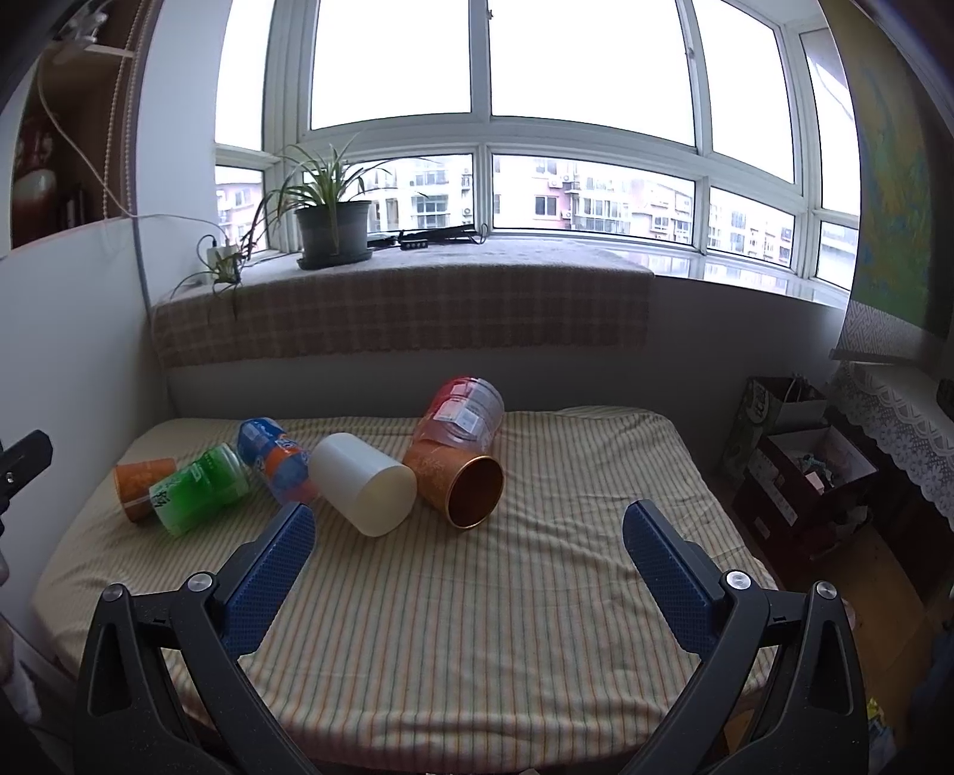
Query: What's farther from the viewpoint: the copper cup seen at (x=475, y=483) or the white cup seen at (x=375, y=490)?
(a) the copper cup
(b) the white cup
Result: (a)
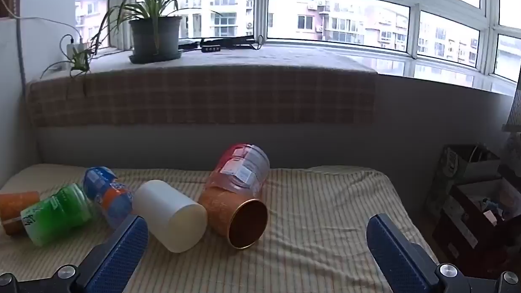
Query: What's farther from the viewpoint: the copper cup seen at (x=236, y=209) or the potted plant?
(a) the copper cup
(b) the potted plant
Result: (b)
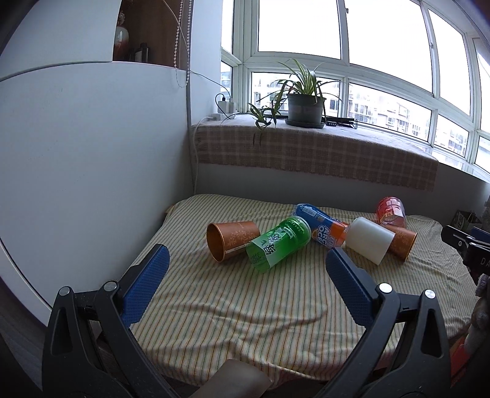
Query: What's farther from the viewpoint: the plaid cloth seen at (x=361, y=154) or the orange cup seen at (x=228, y=239)?
(a) the orange cup
(b) the plaid cloth
Result: (b)
